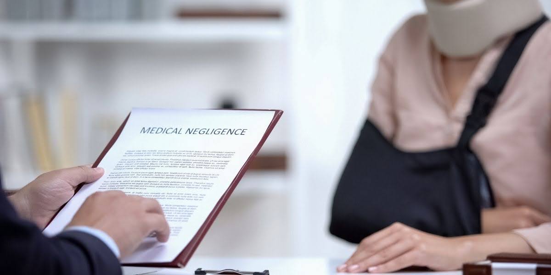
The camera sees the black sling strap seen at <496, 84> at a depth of 1.56 m.
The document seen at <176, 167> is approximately 0.17 m in width.
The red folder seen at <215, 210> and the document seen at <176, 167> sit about 0.10 m from each other.
